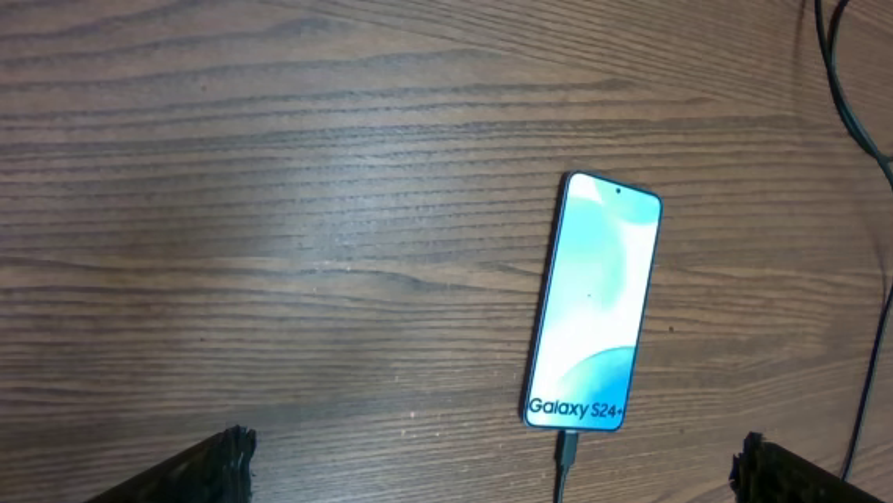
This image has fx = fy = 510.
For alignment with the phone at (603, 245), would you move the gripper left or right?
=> Right.
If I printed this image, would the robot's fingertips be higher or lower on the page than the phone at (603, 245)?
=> Lower.
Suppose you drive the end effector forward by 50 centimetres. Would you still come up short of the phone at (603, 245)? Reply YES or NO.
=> NO.
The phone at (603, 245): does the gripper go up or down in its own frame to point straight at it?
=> Down.
